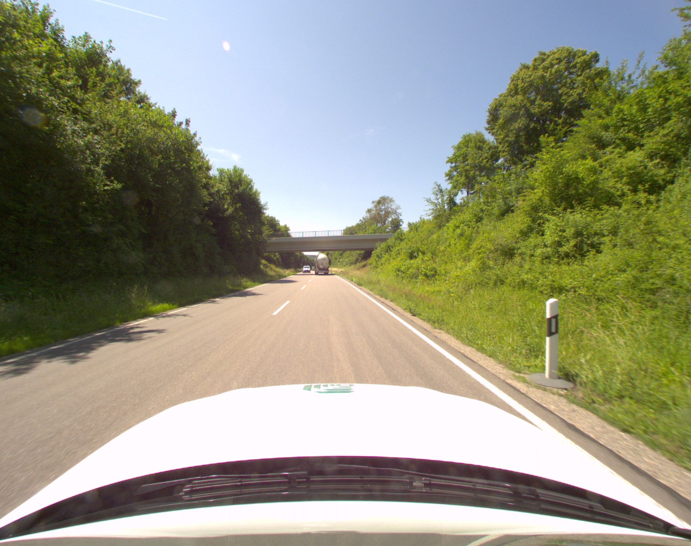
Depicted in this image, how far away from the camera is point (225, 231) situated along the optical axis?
1356 inches

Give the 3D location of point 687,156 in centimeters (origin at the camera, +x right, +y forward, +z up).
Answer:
(1232, 1225, 419)

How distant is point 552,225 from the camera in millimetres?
12157

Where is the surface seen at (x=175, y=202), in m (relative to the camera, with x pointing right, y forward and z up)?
(-11.06, 19.60, 4.50)

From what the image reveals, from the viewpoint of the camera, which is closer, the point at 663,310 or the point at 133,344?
the point at 133,344

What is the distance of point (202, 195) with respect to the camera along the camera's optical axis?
73.3 ft

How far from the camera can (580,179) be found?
12.9m

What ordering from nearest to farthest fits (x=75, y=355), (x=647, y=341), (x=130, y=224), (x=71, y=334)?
(x=75, y=355) → (x=647, y=341) → (x=71, y=334) → (x=130, y=224)

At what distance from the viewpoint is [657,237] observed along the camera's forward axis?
331 inches

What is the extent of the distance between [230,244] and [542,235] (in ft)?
99.5

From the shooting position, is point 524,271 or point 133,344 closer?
point 133,344

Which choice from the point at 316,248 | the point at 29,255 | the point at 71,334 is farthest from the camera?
the point at 316,248

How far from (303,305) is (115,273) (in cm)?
996

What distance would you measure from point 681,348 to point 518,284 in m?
6.83

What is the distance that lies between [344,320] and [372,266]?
39295mm

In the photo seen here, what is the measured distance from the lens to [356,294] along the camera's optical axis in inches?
657

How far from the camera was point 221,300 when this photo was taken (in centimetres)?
1489

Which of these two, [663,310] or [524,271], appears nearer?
[663,310]

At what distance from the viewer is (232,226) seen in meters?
32.2

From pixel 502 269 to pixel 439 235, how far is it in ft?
68.7

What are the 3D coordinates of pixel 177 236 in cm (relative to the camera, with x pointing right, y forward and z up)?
(-1172, 2106, 251)

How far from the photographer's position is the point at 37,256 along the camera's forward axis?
1067 cm

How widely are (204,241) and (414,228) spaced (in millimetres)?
30982
